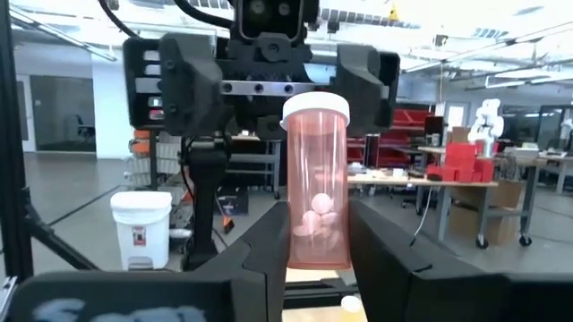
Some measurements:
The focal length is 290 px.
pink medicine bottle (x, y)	316,191
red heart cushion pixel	No red heart cushion in view
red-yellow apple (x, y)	Not in this picture
